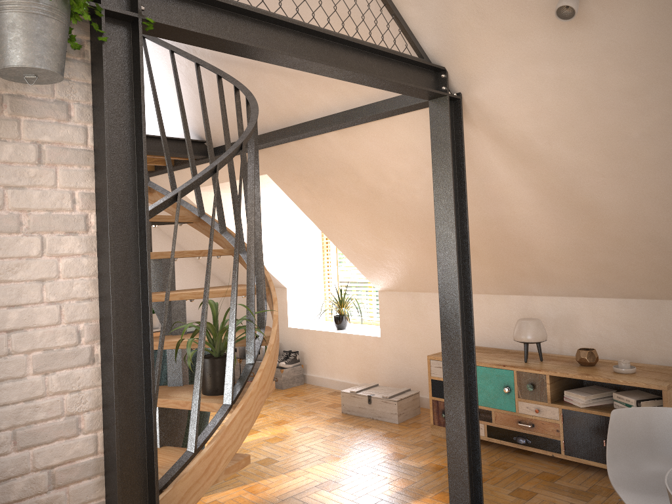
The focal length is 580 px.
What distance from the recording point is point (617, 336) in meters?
4.21

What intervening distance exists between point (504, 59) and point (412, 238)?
2.04 meters

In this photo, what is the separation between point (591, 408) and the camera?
3799mm

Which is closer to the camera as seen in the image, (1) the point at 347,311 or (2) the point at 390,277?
(2) the point at 390,277

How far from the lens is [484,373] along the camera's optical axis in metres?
4.32

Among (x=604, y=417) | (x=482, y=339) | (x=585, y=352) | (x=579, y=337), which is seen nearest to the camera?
(x=604, y=417)

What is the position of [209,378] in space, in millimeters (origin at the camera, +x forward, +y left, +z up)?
(2707, 588, -706)

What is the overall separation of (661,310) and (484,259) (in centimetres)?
125

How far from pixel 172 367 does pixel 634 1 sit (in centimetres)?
271

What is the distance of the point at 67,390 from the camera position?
1822 millimetres

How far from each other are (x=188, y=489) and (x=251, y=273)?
986 mm

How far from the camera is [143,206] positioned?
6.38 feet

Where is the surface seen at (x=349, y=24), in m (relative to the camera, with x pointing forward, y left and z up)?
(3.24, -0.07, 1.13)

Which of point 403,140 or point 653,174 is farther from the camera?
point 403,140

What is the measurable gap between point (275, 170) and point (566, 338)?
105 inches

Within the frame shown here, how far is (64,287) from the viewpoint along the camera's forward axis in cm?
183

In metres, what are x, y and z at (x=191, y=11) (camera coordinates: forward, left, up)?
(2.16, 0.54, 0.80)

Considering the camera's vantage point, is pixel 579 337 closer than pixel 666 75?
No

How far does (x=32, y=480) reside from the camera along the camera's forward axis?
5.70 ft

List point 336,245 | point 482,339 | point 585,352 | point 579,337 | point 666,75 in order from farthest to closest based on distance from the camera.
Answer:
point 336,245
point 482,339
point 579,337
point 585,352
point 666,75

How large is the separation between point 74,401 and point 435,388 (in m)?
3.33

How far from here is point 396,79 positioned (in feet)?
9.76

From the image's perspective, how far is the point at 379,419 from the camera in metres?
5.12
